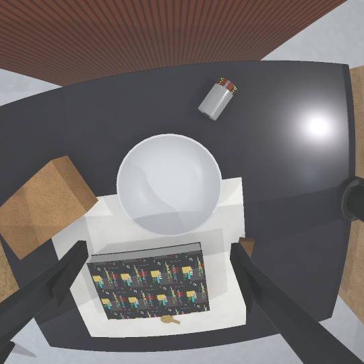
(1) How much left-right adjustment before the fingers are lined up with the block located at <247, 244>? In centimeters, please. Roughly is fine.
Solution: 13 cm to the right
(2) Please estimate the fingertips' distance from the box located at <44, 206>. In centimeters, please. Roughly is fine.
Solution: Approx. 31 cm
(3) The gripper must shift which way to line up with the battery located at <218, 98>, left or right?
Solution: Right
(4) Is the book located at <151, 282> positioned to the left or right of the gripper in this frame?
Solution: Left
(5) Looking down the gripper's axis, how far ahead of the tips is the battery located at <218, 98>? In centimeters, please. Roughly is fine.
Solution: Approx. 26 cm
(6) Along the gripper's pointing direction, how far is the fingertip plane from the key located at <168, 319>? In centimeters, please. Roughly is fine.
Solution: Approx. 28 cm
